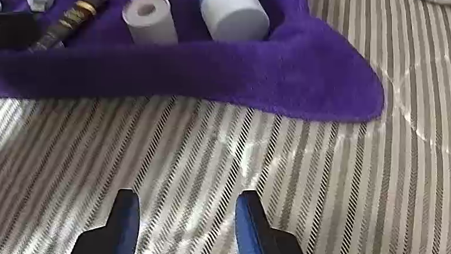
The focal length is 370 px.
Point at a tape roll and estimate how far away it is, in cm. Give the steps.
Location: (148, 17)
Endpoints: (128, 26), (171, 16)
Apparent size = √((171 - 128)² + (26 - 16)²) = 44 px
Actual size ≈ 2.7 cm
Depth = focal length × actual size / apparent size = 370 × 2.7 / 44 = 22.7 cm
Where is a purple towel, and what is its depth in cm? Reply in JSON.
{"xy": [306, 71], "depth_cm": 17.9}
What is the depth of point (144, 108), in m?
0.219
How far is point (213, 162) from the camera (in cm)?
19.1
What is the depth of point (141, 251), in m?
0.169
